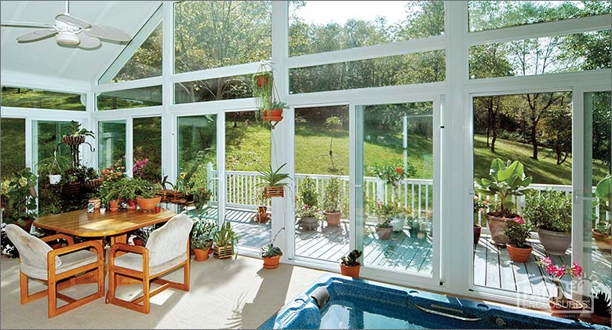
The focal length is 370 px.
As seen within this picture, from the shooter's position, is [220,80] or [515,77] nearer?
[515,77]

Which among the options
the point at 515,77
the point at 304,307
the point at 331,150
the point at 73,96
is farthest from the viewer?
the point at 73,96

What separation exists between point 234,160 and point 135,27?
250 centimetres

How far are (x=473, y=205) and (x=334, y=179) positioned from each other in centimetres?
156

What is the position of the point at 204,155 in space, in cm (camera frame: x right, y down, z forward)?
(-144, -13, 519)

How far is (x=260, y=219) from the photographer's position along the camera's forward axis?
230 inches

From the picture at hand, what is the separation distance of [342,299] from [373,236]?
3.08ft

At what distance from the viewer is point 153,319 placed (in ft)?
9.91

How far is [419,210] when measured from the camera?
12.6 feet

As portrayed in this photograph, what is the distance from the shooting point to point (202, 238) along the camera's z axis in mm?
4715

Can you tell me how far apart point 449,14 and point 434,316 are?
279 cm

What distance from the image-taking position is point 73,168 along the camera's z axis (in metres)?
5.45

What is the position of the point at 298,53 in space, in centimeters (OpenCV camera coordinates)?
(-9, -134, 441)

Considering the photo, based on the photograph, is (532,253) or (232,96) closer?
(532,253)

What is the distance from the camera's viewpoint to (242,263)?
14.6 ft

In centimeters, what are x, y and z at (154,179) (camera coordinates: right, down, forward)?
(-229, 21, 554)

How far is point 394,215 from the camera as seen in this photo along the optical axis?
4.01 metres

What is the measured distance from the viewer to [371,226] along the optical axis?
409 centimetres

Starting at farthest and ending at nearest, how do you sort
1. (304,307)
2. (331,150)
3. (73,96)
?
(73,96), (331,150), (304,307)

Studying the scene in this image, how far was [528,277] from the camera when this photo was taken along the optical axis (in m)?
3.47

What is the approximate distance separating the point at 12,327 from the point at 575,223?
471 centimetres

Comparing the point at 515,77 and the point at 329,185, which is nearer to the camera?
the point at 515,77

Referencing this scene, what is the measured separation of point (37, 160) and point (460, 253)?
596cm
